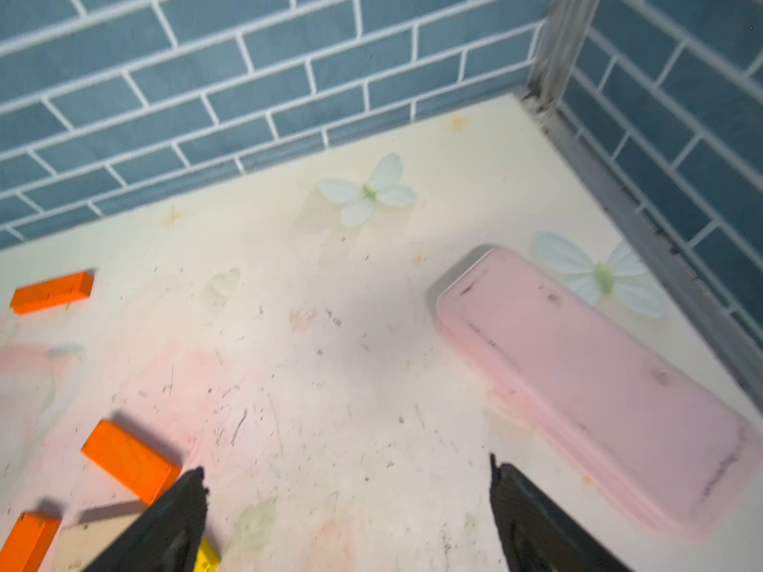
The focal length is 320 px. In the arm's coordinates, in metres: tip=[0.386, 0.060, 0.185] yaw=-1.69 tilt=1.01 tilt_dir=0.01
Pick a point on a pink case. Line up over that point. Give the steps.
Pink case: pixel (668, 449)
Spot straight below the gripper: (385, 492)
Offset right in the picture ≈ 0.175 m
Offset up in the picture ≈ 0.022 m
Picture right, in the arm's axes = (cos(yaw), sin(yaw)) = (cos(-1.69), sin(-1.69)) = (-0.119, -0.993)
Picture up, in the arm's axes = (-sin(yaw), cos(yaw)) = (0.993, -0.119)
Move = offset right × picture right + offset up × picture up = 0.175 × (-0.119, -0.993) + 0.022 × (0.993, -0.119) = (0.001, -0.176) m
Goal = tip + move = (0.386, 0.060) + (0.001, -0.176) = (0.387, -0.116) m
Distance to move = √(0.001² + (-0.176)²) = 0.176 m
Lined up before the move (within 0.02 m)? 0.176 ≥ 0.02, so no
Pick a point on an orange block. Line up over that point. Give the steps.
Orange block: pixel (144, 471)
Spot straight below the gripper: (385, 492)
Offset right in the picture ≈ -0.194 m
Offset up in the picture ≈ 0.011 m
Picture right, in the arm's axes = (cos(yaw), sin(yaw)) = (cos(-1.69), sin(-1.69)) = (-0.119, -0.993)
Picture up, in the arm's axes = (-sin(yaw), cos(yaw)) = (0.993, -0.119)
Move = offset right × picture right + offset up × picture up = -0.194 × (-0.119, -0.993) + 0.011 × (0.993, -0.119) = (0.034, 0.191) m
Goal = tip + move = (0.386, 0.060) + (0.034, 0.191) = (0.420, 0.251) m
Distance to move = √(0.034² + 0.191²) = 0.194 m
Lined up before the move (within 0.02 m)? 0.194 ≥ 0.02, so no
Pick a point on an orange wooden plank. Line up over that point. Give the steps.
Orange wooden plank: pixel (61, 291)
Spot straight below the gripper: (385, 492)
Offset right in the picture ≈ -0.362 m
Offset up in the picture ≈ 0.185 m
Picture right, in the arm's axes = (cos(yaw), sin(yaw)) = (cos(-1.69), sin(-1.69)) = (-0.119, -0.993)
Picture up, in the arm's axes = (-sin(yaw), cos(yaw)) = (0.993, -0.119)
Move = offset right × picture right + offset up × picture up = -0.362 × (-0.119, -0.993) + 0.185 × (0.993, -0.119) = (0.227, 0.337) m
Goal = tip + move = (0.386, 0.060) + (0.227, 0.337) = (0.613, 0.397) m
Distance to move = √(0.227² + 0.337²) = 0.406 m
Lined up before the move (within 0.02 m)? 0.406 ≥ 0.02, so no
